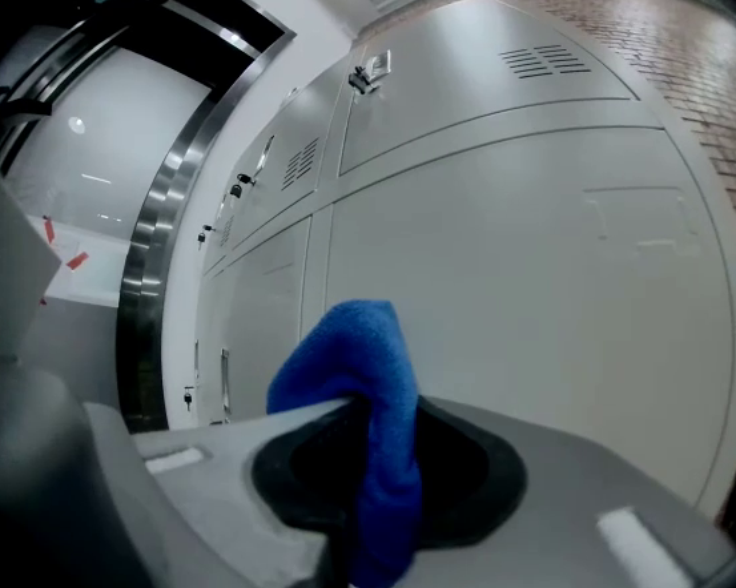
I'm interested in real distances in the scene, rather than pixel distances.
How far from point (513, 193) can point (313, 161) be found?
227 mm

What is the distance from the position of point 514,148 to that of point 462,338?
0.393ft

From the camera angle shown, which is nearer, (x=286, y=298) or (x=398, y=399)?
(x=398, y=399)

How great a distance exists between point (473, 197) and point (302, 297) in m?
0.155

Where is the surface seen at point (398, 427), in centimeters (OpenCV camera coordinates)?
(1.3, 6.3, 8.3)

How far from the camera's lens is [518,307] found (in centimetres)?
8.0

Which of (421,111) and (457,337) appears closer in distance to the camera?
(457,337)

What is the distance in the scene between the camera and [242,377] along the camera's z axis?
0.244 meters

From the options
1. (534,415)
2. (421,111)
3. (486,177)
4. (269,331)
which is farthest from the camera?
(269,331)

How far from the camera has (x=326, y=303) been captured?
15.9 centimetres

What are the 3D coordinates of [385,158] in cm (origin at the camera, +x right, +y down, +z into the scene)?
(1.2, -11.2, 14.8)

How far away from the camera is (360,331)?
9.6cm

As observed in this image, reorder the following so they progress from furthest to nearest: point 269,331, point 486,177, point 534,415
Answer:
point 269,331
point 486,177
point 534,415

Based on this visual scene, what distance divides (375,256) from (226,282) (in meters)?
0.336

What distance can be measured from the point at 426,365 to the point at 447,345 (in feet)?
0.054

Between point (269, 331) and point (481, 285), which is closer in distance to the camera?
point (481, 285)

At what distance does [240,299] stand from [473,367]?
0.311 metres

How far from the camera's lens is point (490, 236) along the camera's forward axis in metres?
0.092

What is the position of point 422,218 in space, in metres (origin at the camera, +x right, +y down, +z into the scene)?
(0.034, -0.048, 0.119)

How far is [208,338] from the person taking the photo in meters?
0.391

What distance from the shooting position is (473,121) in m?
0.106

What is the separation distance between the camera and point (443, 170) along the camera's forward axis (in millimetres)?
115

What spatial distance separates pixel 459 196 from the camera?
4.17 inches
